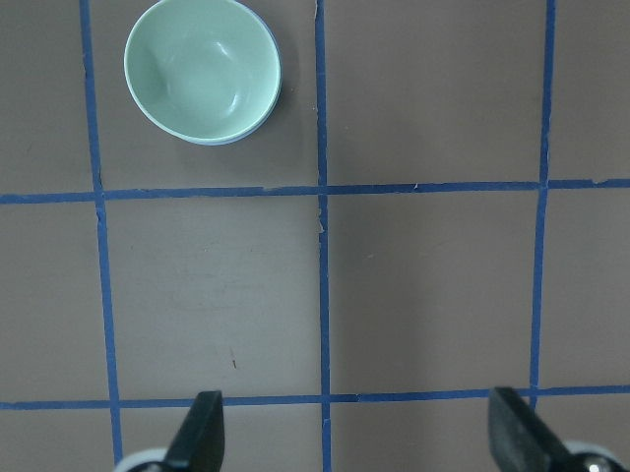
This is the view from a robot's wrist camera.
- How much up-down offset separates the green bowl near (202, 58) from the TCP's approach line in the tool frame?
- Up by 20.4 centimeters.
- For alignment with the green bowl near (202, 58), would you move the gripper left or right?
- Left.
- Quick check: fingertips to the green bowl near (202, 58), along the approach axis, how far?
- 32.5 centimeters.
